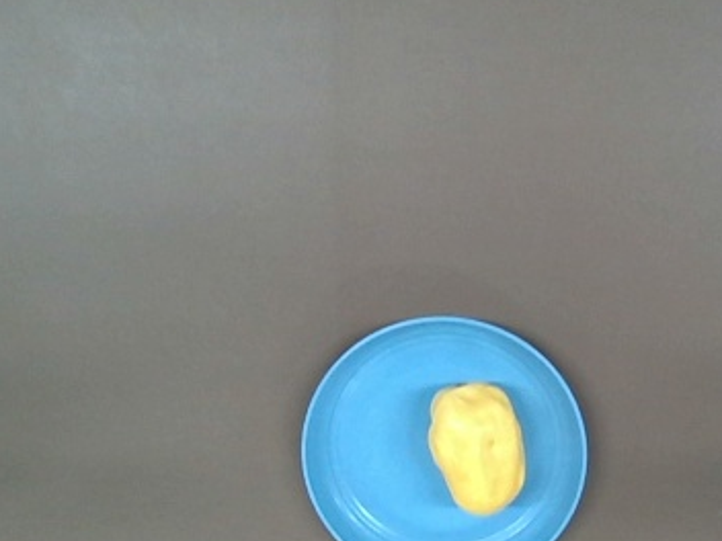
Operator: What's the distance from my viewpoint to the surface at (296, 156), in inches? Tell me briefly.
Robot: I'd say 21.9 in.
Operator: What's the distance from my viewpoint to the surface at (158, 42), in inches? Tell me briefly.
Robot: I'd say 22.2 in.
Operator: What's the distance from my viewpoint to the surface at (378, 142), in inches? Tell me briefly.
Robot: I'd say 21.5 in.
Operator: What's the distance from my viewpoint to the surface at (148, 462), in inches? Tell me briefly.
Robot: I'd say 23.6 in.
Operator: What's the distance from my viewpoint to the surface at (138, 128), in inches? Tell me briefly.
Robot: I'd say 22.5 in.
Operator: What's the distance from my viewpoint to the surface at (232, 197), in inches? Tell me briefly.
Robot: I'd say 22.3 in.
